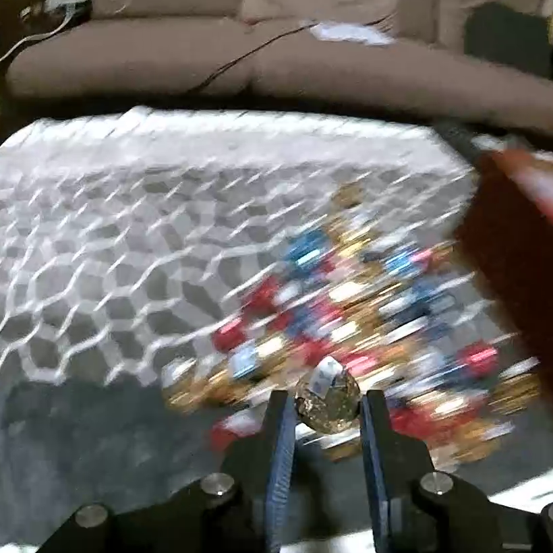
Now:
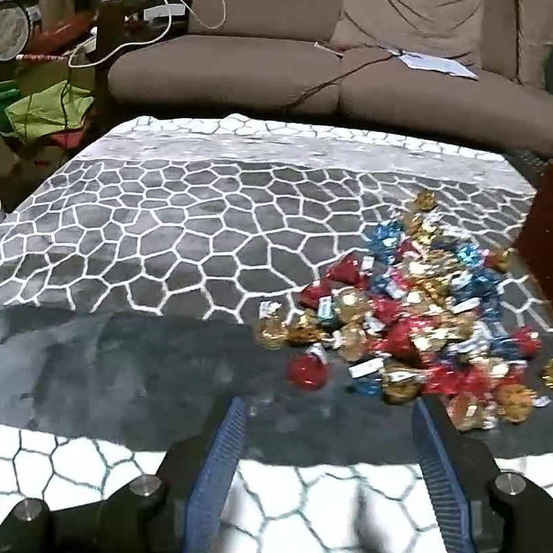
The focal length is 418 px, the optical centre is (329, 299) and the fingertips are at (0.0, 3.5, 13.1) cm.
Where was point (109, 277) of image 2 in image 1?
[6, 335]
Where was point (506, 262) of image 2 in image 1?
[446, 260]
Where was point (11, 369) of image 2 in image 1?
out of view
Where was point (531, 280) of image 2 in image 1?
[477, 277]
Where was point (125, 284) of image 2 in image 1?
[21, 344]
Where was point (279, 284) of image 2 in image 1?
[187, 327]
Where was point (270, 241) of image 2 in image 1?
[176, 267]
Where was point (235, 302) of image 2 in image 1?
[140, 356]
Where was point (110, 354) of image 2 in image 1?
[18, 439]
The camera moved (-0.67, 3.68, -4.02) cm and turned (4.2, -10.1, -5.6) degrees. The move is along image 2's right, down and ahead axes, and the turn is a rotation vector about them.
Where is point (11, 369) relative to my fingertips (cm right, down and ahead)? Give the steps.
In image 1: out of view, so can't triangulate
Depth by eye ≈ 19.7 cm
Right of the camera ≈ -19.4 cm
Down from the camera ≈ 4.3 cm
From the fingertips = (right, down, depth) − fingertips = (-19.4, 4.3, 19.7) − (0.0, 3.5, 13.1) = (-19.4, 0.8, 6.6) cm
If I closed now, would that point be between the fingertips? no
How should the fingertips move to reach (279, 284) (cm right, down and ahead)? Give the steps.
In image 1: (187, 327)
Lens distortion: small
Without the rotation = (187, 327) rotated by (-4.2, 10.1, 5.6) degrees = (261, 346)
Disparity in y = 346 − 284 = 62 px
Pixels from centre = 346 − 299 = 47 px
Depth = (focal length × move down − pixels from centre × move ahead) / disparity = (418 × 3.68 − 47 × (-4.02)) / 62 = (1538.24 − (-188.94)) / 62 = 1727.18 / 62 = 27.9 cm
Right of the camera = (x − centre x) × depth / focal length = (279 − 329) × 27.9 / 418 = -3.3 cm
Down from the camera = (y − centre y) × depth / focal length = (284 − 299) × 27.9 / 418 = -1.0 cm
From the fingertips = (right, down, depth) − fingertips = (-3.3, -1.0, 27.9) − (0.0, 3.5, 13.1) = (-3.3, -4.5, 14.8) cm
If I closed now, would that point be between the fingertips? no
